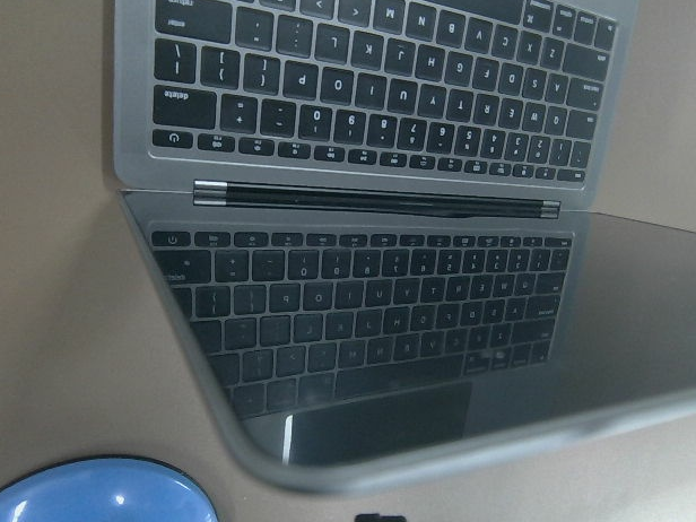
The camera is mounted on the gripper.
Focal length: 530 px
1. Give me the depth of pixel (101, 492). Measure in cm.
25.7
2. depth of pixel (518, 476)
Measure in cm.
42.0
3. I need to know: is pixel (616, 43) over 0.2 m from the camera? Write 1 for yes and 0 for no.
1
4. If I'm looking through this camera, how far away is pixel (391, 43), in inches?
10.4
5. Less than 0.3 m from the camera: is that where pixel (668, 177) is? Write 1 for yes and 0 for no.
0
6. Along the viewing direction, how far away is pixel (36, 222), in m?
0.223
